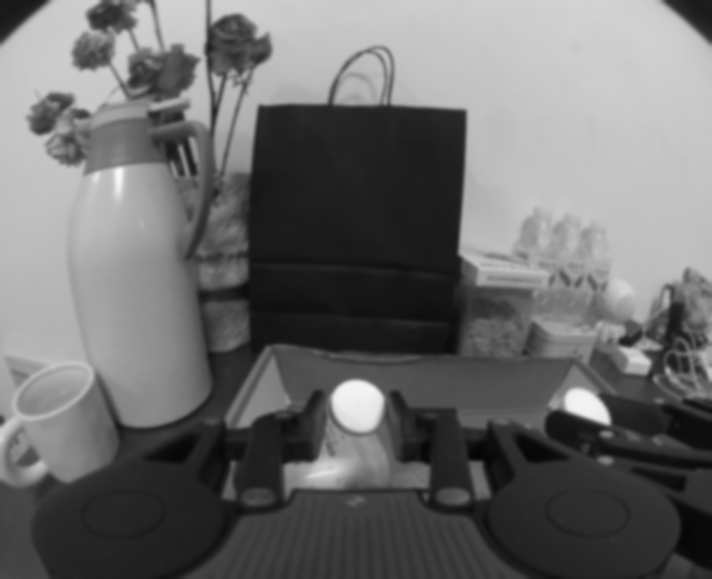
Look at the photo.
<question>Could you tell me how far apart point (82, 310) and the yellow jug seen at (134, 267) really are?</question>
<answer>7.2cm</answer>
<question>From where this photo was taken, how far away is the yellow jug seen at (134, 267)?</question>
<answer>22.7cm</answer>
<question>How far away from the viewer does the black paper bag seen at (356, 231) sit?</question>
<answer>37.0cm</answer>
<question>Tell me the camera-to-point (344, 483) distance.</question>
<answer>20.2cm</answer>
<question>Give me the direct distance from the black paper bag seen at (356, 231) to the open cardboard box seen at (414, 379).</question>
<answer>17.8cm</answer>
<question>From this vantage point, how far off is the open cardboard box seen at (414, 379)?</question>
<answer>31.2cm</answer>
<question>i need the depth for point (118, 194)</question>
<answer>20.8cm</answer>
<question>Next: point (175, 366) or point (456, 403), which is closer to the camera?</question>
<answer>point (175, 366)</answer>
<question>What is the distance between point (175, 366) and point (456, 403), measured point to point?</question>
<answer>28.1cm</answer>
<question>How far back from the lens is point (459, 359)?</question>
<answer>30.1cm</answer>
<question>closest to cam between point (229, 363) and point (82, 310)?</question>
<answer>point (82, 310)</answer>
